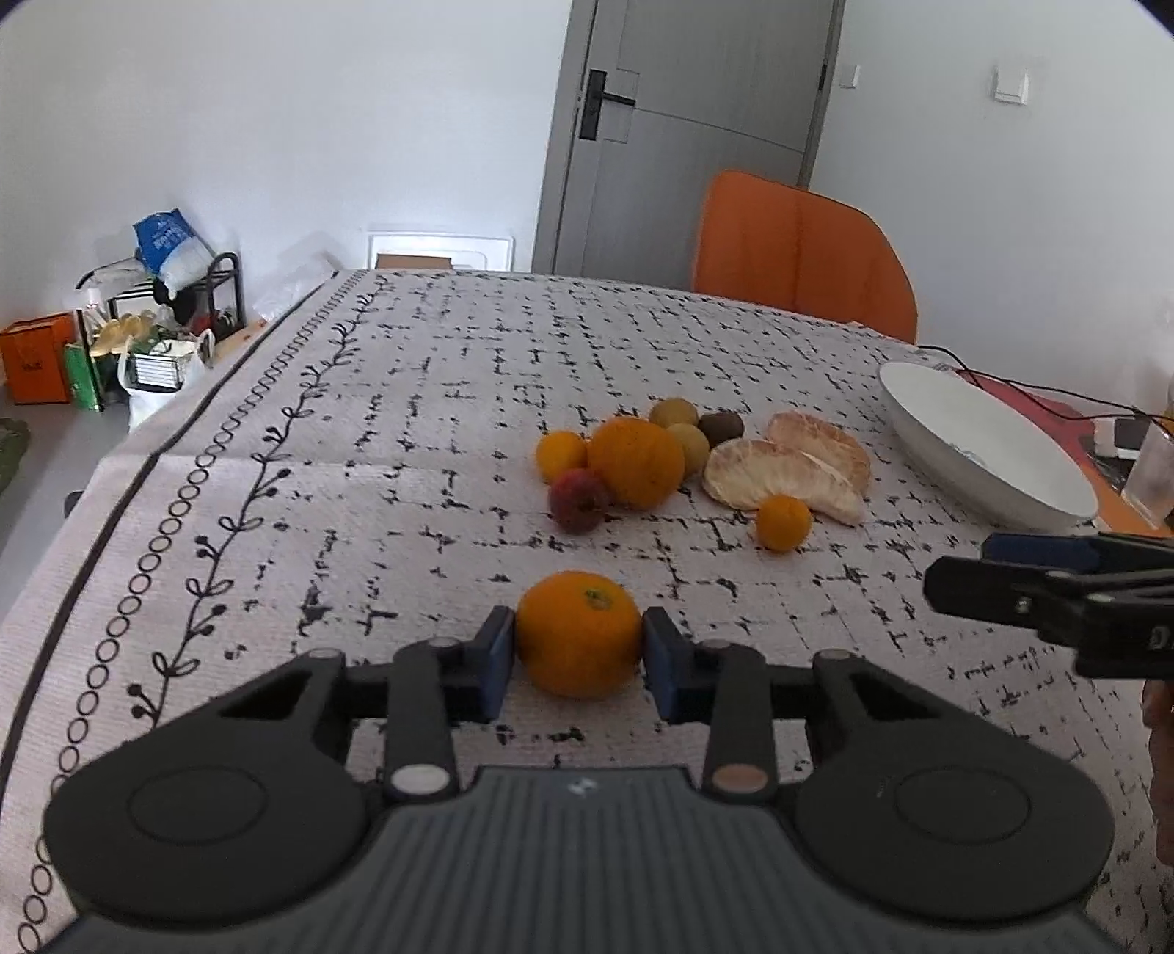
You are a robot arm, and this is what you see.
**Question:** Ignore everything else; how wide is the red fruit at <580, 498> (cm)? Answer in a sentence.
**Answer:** The span of the red fruit at <580, 498> from edge to edge is 2.4 cm.

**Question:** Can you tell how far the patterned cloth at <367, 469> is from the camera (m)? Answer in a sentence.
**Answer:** The distance between the lens and the patterned cloth at <367, 469> is 0.223 m.

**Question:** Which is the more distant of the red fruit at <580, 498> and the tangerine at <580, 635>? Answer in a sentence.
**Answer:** Between the red fruit at <580, 498> and the tangerine at <580, 635>, the more distant from the lens is the red fruit.

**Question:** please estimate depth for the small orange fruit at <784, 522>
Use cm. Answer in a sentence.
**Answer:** Measured from the camera, the small orange fruit at <784, 522> is 22.0 cm away.

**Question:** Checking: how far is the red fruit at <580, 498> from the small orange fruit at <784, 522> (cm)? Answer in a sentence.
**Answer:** Taking depth into account, the red fruit at <580, 498> and the small orange fruit at <784, 522> are 8.7 cm apart.

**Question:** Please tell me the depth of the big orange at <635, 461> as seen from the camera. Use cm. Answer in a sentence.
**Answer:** Looking through the camera, the big orange at <635, 461> is about 21.9 cm away.

